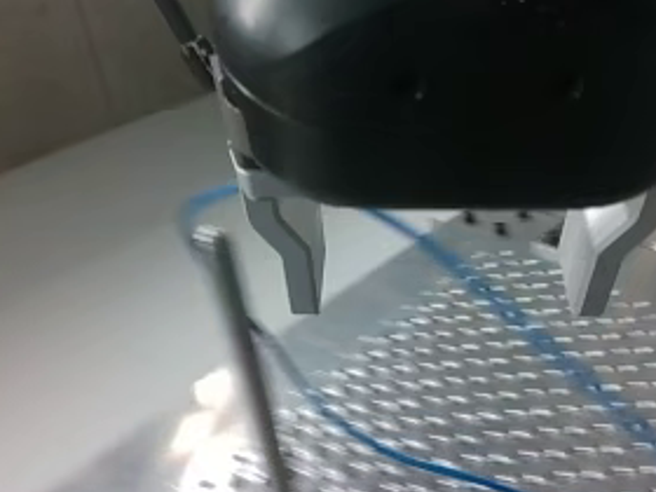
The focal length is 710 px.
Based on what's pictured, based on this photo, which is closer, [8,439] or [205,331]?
[8,439]

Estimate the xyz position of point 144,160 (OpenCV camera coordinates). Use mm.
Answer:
(-579, -270, 2335)

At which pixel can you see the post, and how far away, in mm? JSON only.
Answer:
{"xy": [247, 371], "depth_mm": 276}

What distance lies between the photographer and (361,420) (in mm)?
380

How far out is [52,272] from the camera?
1.806m

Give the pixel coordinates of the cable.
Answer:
[544,347]

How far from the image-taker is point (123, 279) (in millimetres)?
1737

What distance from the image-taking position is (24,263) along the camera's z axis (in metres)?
1.861

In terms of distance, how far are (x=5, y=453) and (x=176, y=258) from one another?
62.7cm

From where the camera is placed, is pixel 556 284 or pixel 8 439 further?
pixel 8 439

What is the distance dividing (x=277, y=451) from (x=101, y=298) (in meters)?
1.471

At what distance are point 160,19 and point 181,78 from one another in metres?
0.220

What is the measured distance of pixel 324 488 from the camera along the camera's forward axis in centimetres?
34.5

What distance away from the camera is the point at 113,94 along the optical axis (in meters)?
2.583

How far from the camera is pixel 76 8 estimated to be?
2417 mm

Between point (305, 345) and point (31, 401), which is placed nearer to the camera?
point (305, 345)

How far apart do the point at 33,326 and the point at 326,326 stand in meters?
1.334

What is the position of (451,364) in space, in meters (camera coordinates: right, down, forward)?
(0.071, 0.069, 0.408)

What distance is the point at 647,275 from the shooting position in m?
0.458
